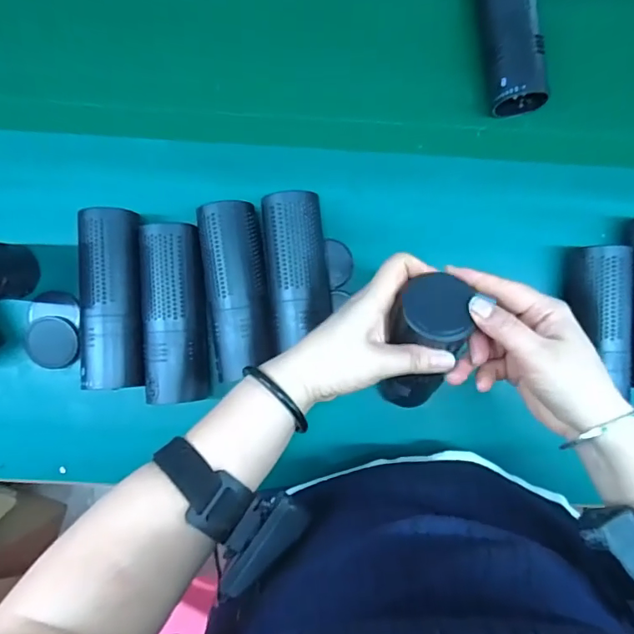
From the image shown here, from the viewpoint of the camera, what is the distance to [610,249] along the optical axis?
1.472ft

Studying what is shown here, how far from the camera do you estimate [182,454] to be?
31.8cm

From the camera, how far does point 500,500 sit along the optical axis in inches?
14.60

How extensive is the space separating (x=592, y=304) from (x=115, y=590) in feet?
1.43

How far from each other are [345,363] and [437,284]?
0.09 metres

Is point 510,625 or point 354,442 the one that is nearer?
point 510,625

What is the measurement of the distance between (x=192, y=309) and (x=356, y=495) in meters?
0.23

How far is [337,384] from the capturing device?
1.122 ft

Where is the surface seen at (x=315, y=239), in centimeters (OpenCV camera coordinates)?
(0.0, -7.1, 47.1)

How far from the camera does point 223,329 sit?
1.520 feet

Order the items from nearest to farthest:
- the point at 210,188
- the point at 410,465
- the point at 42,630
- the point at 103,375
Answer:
1. the point at 42,630
2. the point at 410,465
3. the point at 103,375
4. the point at 210,188

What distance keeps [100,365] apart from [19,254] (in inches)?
6.25

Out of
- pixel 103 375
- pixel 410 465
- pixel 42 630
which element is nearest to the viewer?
pixel 42 630

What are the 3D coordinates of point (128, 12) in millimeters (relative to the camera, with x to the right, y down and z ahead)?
(-557, -906, 1562)

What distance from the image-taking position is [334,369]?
34.2cm

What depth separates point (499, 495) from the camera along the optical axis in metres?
0.38

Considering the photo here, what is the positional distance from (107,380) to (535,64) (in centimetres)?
49.4

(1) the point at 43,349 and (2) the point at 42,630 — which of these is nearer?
(2) the point at 42,630

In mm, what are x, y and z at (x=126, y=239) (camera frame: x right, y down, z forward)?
(-172, -71, 474)

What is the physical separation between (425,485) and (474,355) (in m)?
0.10

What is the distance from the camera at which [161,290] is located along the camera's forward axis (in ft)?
1.53

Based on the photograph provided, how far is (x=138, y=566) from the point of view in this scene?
0.920ft

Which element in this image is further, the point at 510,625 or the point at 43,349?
the point at 43,349
